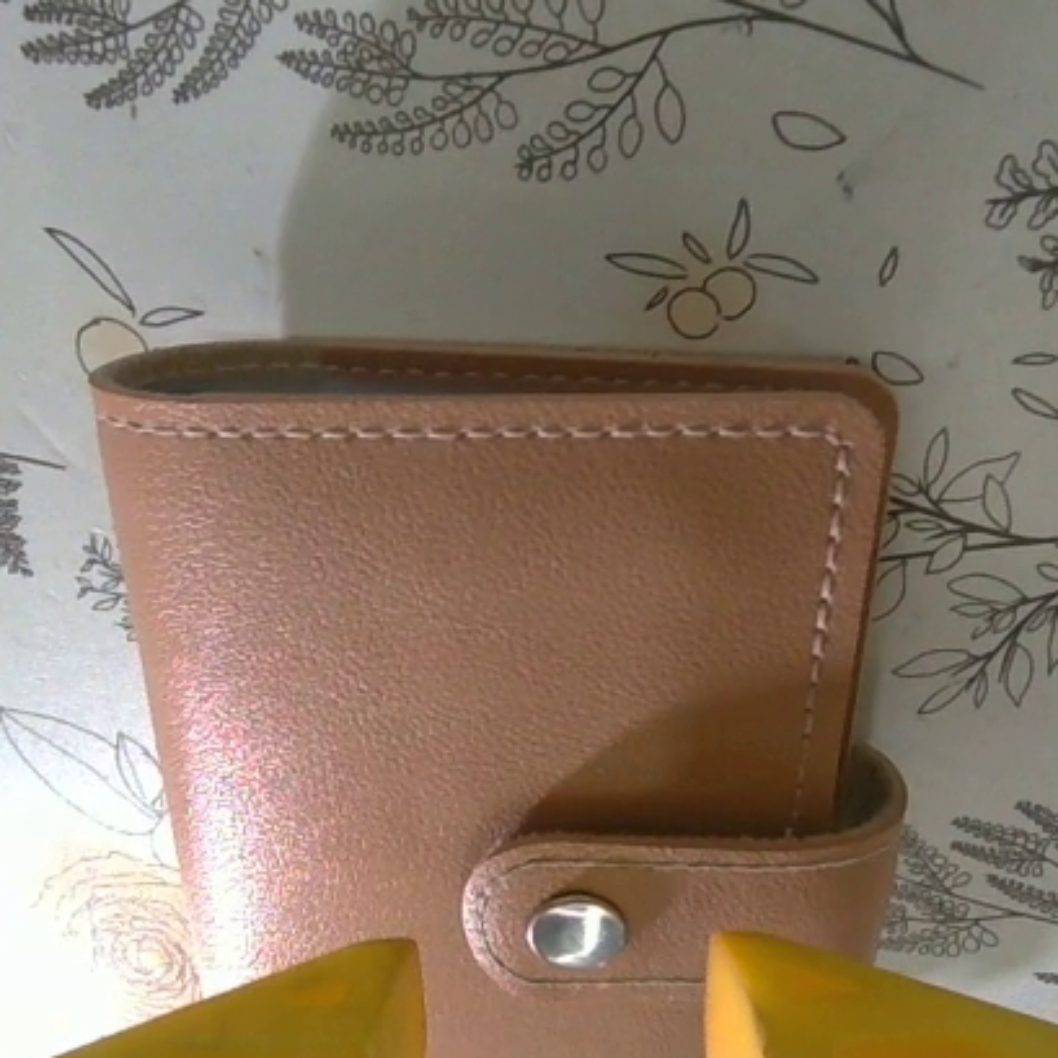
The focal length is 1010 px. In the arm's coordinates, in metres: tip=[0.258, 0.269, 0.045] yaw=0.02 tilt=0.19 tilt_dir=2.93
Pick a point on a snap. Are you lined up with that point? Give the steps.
Snap: at (575, 932)
Spot straight below the gripper: (575, 944)
Gap right in the picture ~ 0.000 m
Gap up in the picture ~ 0.002 m
Picture right, in the arm's axes = (cos(yaw), sin(yaw)) = (cos(0.02), sin(0.02)) = (1.000, 0.020)
Picture up, in the arm's axes = (-sin(yaw), cos(yaw)) = (-0.020, 1.000)
Move = gap right * picture right + gap up * picture up = 0.000 * (1.000, 0.020) + 0.002 * (-0.020, 1.000) = (0.000, 0.002) m
Target = tip + move = (0.258, 0.269) + (0.000, 0.002) = (0.258, 0.271) m
Length of the move = sqrt(0.000**2 + 0.002**2) = 0.002 m
Lined up (within 0.02 m)? 0.002 < 0.02, so yes
